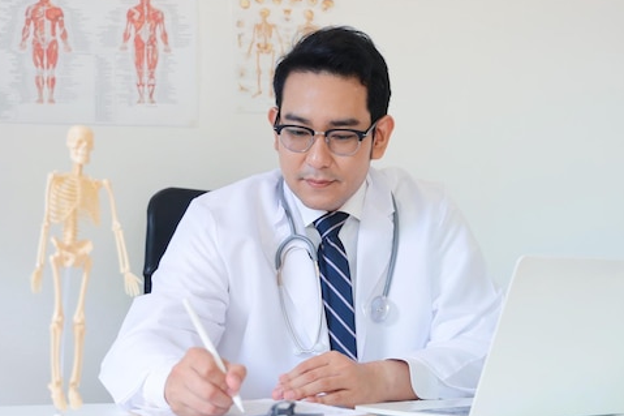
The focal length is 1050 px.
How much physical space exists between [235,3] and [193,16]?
126 mm

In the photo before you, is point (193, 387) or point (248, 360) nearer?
point (193, 387)

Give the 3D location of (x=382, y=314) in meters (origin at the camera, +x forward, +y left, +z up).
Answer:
(2.20, -0.15, -0.22)

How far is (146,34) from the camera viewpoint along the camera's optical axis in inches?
117

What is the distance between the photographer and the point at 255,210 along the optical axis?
2.29 metres

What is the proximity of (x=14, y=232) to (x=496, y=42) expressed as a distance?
1523 millimetres

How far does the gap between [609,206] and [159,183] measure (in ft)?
4.55

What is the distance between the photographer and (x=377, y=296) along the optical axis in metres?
2.22

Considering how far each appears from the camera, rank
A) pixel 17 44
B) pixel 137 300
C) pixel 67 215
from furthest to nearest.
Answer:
pixel 17 44 > pixel 137 300 > pixel 67 215

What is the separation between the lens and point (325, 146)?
7.17 ft

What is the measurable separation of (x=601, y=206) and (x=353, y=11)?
0.98 metres

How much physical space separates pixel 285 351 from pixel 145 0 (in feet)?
4.09

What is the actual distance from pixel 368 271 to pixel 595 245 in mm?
1258

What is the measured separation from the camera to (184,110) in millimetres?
2978

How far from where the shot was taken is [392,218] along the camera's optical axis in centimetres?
235

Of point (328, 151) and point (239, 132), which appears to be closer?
point (328, 151)

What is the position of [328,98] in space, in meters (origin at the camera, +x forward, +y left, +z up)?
(2.20, -0.04, 0.23)

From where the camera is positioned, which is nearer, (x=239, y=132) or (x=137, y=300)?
(x=137, y=300)

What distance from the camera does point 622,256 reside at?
3.25 m

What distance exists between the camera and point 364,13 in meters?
3.10

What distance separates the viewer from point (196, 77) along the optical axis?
299 cm

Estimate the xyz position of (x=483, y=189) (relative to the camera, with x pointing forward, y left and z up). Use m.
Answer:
(3.18, -0.52, 0.06)

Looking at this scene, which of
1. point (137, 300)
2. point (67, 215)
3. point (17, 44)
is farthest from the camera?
point (17, 44)
